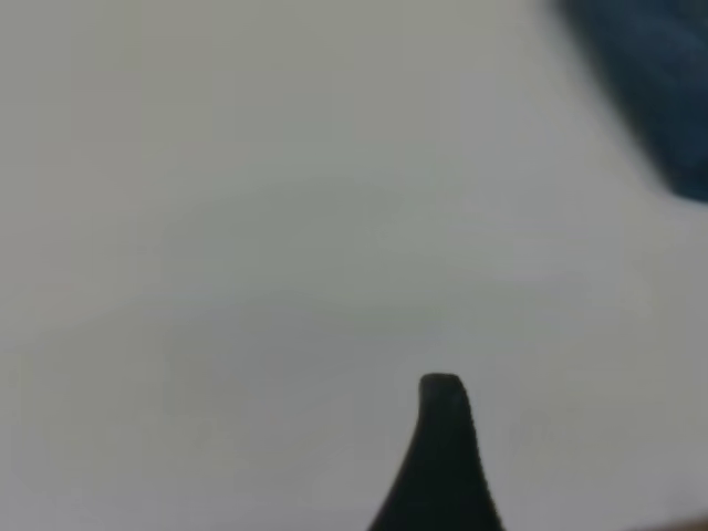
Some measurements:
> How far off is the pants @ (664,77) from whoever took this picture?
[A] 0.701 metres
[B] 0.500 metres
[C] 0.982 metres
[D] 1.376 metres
B
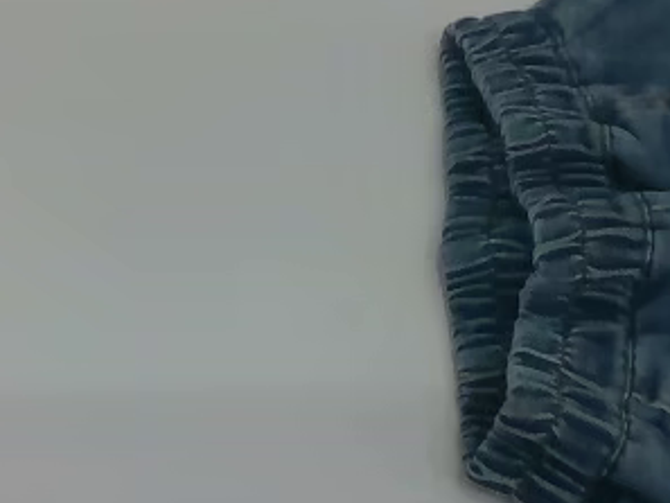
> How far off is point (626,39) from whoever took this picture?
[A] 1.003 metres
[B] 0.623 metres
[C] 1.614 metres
B
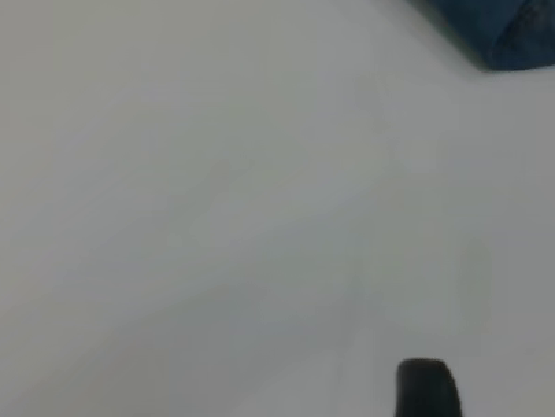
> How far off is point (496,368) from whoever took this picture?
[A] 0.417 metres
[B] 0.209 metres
A
